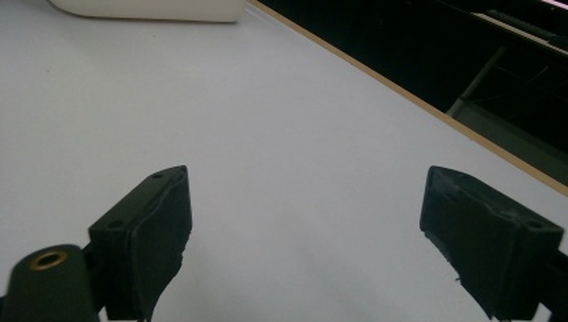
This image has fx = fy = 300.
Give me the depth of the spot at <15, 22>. 26.5 cm
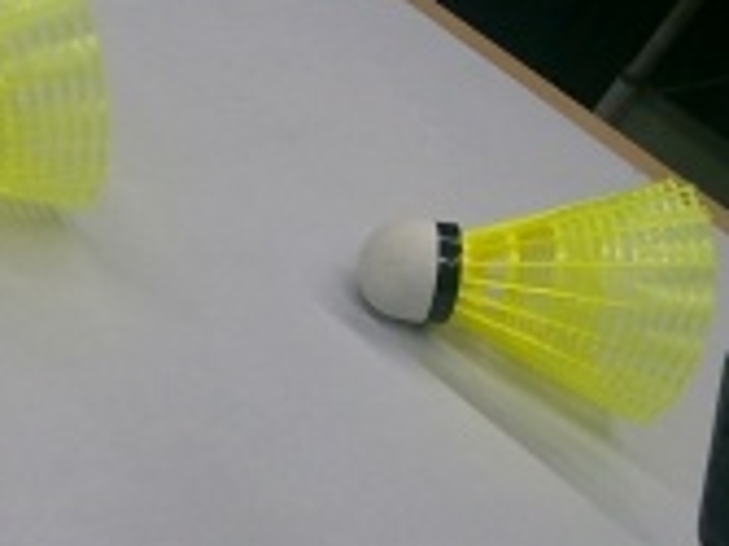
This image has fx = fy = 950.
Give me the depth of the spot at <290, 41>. 36.2 cm
